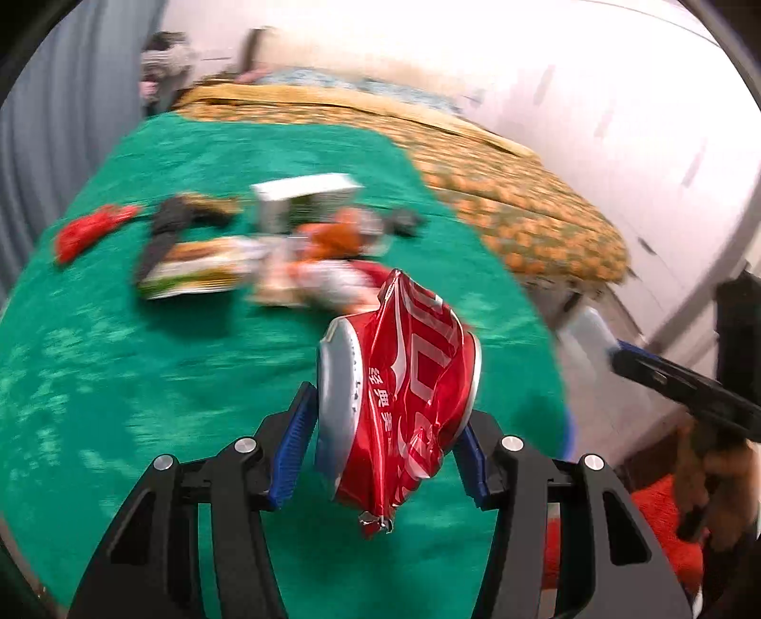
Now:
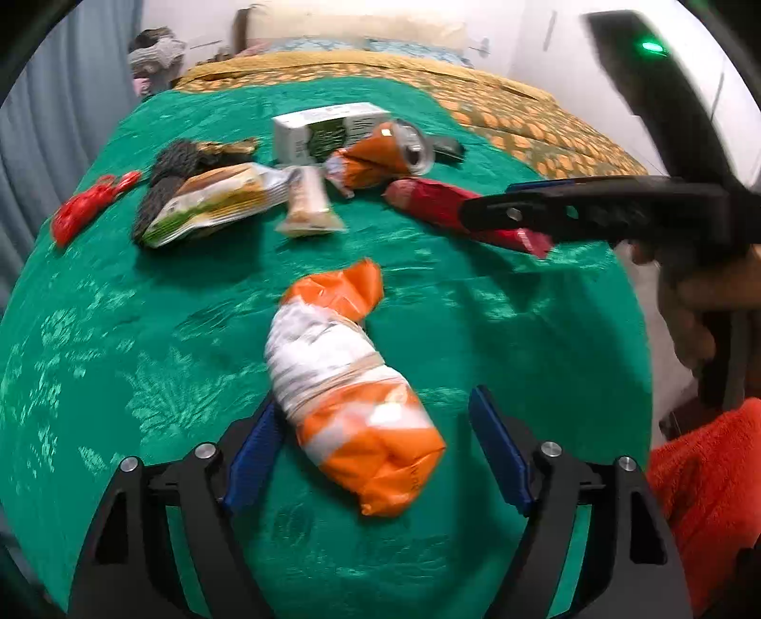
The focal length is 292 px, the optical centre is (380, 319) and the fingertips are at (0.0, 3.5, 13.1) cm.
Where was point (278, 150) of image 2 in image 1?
[260, 214]
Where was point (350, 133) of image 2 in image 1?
[323, 206]
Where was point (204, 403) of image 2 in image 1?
[190, 429]
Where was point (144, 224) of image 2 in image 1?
[142, 277]
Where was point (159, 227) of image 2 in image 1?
[152, 285]
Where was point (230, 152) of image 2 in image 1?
[218, 211]
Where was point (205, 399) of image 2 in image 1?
[191, 427]
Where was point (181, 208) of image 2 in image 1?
[172, 274]
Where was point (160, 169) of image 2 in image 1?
[158, 223]
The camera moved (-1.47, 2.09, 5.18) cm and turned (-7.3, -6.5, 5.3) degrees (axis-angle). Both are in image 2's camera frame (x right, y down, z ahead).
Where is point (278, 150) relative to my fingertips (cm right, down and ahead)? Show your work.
In image 1: (260, 214)
Lens distortion: too large to triangulate
Depth by eye ≈ 22.9 cm
Right of the camera ≈ -9.5 cm
Down from the camera ≈ -15.9 cm
From the fingertips = (right, down, depth) − fingertips = (-9.5, -15.9, 22.9) − (0.0, 3.5, 13.1) = (-9.5, -19.4, 9.8) cm
Between the fingers? no
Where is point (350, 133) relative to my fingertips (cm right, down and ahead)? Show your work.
In image 1: (323, 206)
Lens distortion: too large to triangulate
Depth by eye ≈ 24.5 cm
Right of the camera ≈ -2.9 cm
Down from the camera ≈ -18.3 cm
From the fingertips = (right, down, depth) − fingertips = (-2.9, -18.3, 24.5) − (0.0, 3.5, 13.1) = (-2.9, -21.8, 11.4) cm
Between the fingers? no
